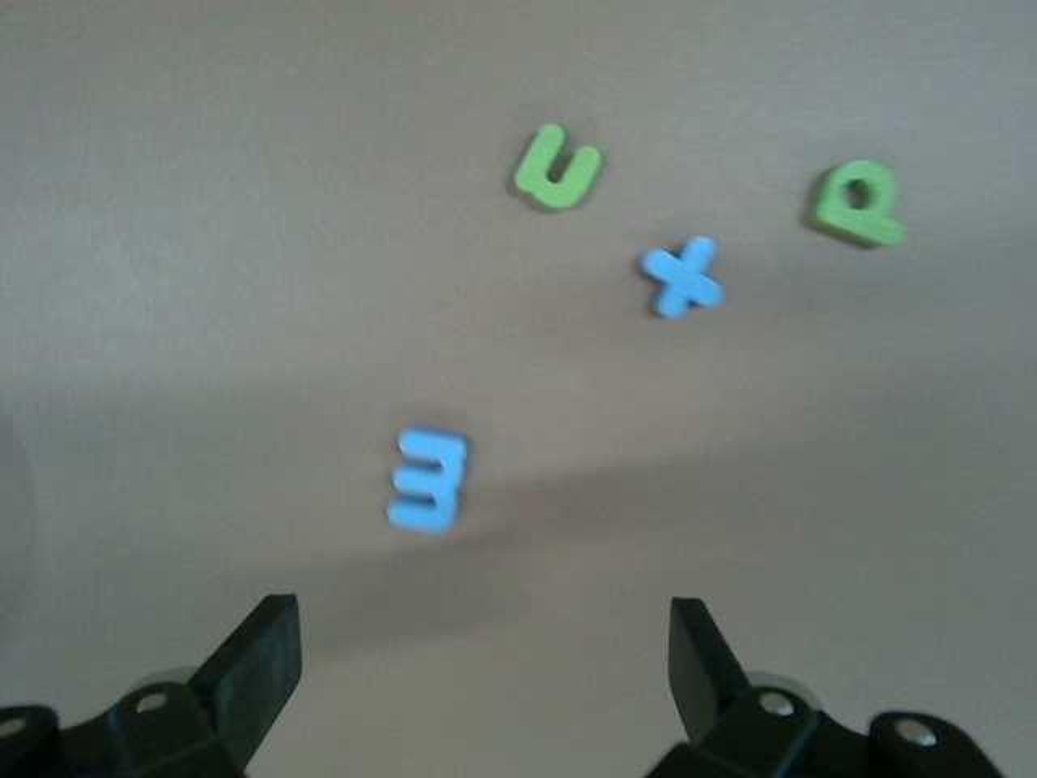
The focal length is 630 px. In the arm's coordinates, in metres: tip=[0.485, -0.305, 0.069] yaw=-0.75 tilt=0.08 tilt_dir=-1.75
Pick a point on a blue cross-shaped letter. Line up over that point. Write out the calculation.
Blue cross-shaped letter: at (682, 276)
Where the gripper would land: (488, 526)
Error right in the image ≈ 0.071 m
Error up in the image ≈ 0.094 m
Image right, in the arm's axes = (cos(yaw), sin(yaw)) = (cos(-0.75), sin(-0.75)) = (0.732, -0.682)
Image up, in the arm's axes = (-sin(yaw), cos(yaw)) = (0.682, 0.732)
Move = error right * image right + error up * image up = 0.071 * (0.732, -0.682) + 0.094 * (0.682, 0.732) = (0.116, 0.020) m
Target = tip + move = (0.485, -0.305) + (0.116, 0.020) = (0.601, -0.285) m
Length of the move = sqrt(0.116^2 + 0.020^2) = 0.118 m
Lined up before moving (within 0.02 m)? 0.118 >= 0.02, so no
